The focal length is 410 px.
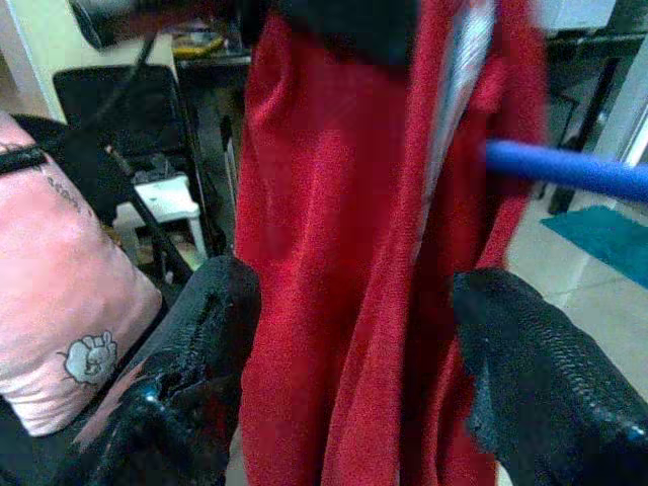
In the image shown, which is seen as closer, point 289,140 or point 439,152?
point 439,152

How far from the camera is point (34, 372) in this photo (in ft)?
1.827

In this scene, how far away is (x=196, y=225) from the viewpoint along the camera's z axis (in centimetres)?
128.7

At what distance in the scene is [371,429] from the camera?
12.1 cm

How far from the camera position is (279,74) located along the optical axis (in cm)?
13.7

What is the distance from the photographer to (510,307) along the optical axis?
8.0 cm

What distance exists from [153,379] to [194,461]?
0.014 metres

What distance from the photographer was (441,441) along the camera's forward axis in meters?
0.124

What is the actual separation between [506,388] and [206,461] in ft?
0.178

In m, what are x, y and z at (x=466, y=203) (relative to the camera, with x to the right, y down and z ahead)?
(0.037, -0.010, 0.103)

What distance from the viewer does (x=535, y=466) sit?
0.065 metres

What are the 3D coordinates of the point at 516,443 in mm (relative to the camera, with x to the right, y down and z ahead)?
(34, 35, 70)

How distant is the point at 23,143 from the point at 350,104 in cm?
64.2

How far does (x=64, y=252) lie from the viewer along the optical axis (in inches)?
22.32

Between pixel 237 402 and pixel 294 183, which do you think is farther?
pixel 294 183

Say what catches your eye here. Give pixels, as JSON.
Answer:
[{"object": "hanging shirt", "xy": [335, 203]}]

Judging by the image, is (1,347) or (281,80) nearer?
(281,80)

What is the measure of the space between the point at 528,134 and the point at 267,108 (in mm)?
87
